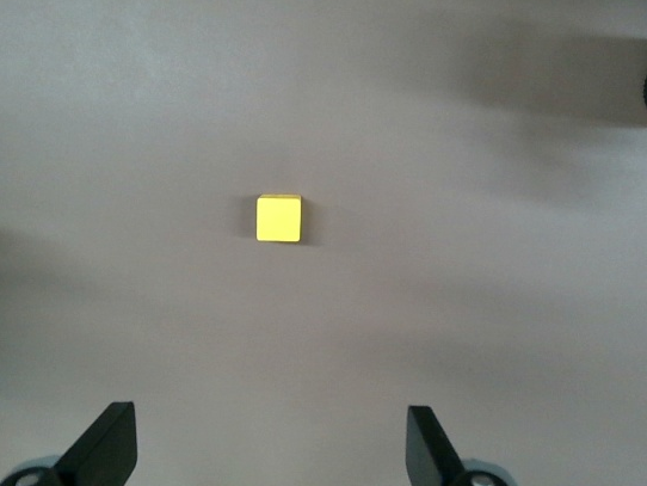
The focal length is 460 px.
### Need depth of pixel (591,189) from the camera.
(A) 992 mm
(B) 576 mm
(B)

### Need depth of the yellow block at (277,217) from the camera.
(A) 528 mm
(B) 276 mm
(A)

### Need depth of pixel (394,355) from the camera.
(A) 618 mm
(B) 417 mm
(A)

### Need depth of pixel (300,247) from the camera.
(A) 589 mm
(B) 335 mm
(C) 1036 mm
(A)

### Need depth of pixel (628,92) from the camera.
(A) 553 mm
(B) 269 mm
(A)

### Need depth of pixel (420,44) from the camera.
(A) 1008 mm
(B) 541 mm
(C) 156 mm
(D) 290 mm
(B)

